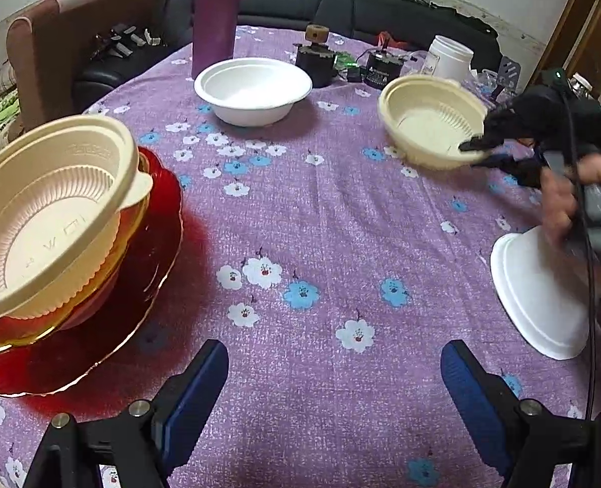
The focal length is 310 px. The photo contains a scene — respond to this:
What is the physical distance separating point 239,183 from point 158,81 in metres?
0.257

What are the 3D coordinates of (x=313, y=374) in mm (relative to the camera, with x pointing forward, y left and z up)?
(173, -7, -77)

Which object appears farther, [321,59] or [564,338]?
[321,59]

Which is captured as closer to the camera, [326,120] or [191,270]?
[191,270]

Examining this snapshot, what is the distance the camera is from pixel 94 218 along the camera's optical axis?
0.106m

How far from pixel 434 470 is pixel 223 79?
1.411 ft

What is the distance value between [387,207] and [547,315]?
0.175m

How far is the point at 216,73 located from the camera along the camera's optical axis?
0.328m

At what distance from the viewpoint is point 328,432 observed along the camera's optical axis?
0.493 feet

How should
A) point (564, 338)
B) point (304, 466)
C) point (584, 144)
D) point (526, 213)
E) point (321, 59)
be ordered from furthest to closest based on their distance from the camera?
point (321, 59) → point (526, 213) → point (564, 338) → point (584, 144) → point (304, 466)

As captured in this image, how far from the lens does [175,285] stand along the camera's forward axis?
197 millimetres

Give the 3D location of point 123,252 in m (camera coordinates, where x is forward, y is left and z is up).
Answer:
(0.125, 0.081, -0.003)

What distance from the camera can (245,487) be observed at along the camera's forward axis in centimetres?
12.2

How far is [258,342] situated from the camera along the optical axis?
18.1cm

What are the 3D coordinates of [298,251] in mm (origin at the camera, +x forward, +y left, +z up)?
(231, 2, -6)

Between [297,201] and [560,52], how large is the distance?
1.873m

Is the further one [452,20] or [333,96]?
[452,20]

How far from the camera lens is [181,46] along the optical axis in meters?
1.244

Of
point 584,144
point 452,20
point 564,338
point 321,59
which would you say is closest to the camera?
point 584,144

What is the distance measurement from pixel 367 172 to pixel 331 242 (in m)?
0.105

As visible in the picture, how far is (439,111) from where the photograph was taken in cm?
35.5

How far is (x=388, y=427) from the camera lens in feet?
0.510

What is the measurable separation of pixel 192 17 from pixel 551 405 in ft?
5.999
